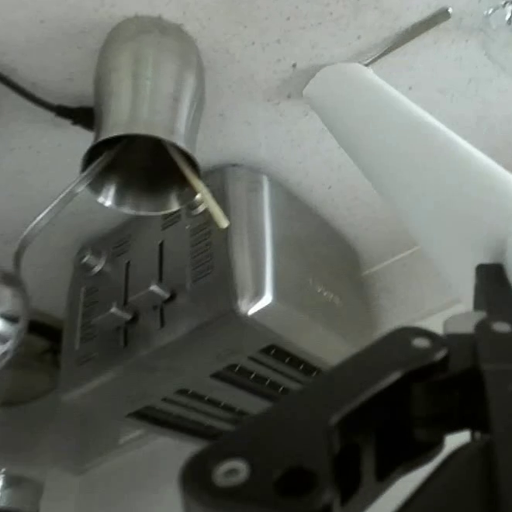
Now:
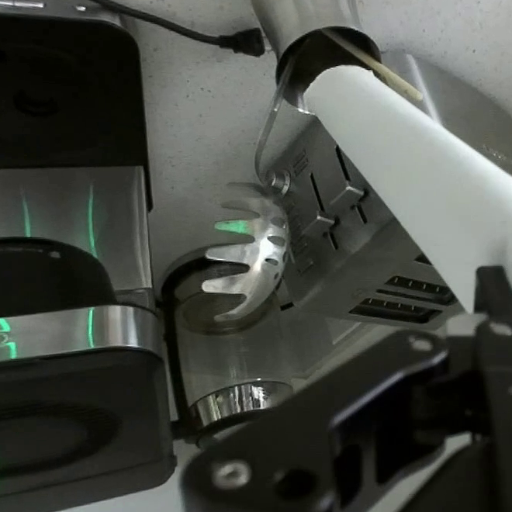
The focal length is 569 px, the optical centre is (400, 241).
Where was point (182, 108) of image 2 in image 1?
[2, 160]
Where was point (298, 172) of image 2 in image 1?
[116, 255]
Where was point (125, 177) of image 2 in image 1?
out of view
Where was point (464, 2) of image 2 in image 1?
[325, 143]
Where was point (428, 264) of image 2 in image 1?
[222, 385]
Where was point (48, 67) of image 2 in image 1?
out of view
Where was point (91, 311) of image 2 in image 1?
out of view
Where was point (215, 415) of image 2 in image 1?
out of view
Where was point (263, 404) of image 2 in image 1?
out of view
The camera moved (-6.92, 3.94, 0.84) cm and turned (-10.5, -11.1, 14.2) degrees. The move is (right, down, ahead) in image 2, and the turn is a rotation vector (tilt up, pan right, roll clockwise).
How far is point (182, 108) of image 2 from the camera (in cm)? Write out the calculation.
Match in image 1: (2, 160)
Lens distortion: small
Without the rotation = (2, 160) rotated by (10.5, 11.1, -14.2) degrees = (121, 146)
Parallax in x = 121 - 182 = -61 px
Pixels from centre = 121 - 400 = -279 px
Depth = (focal length * move right - pixels from centre * move ahead) / parallax = (569 * (-6.92) - (-279) * 0.84) / (-61) = (-3937.48 - (-234.36)) / (-61) = -3703.12 / (-61) = 60.7 cm
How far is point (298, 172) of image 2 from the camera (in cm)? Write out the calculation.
Match in image 1: (116, 255)
Lens distortion: small
Without the rotation = (116, 255) rotated by (10.5, 11.1, -14.2) degrees = (240, 205)
Parallax in x = 240 - 298 = -58 px
Pixels from centre = 240 - 400 = -160 px
Depth = (focal length * move right - pixels from centre * move ahead) / parallax = (569 * (-6.92) - (-160) * 0.84) / (-58) = (-3937.48 - (-134.4)) / (-58) = -3803.08 / (-58) = 65.6 cm
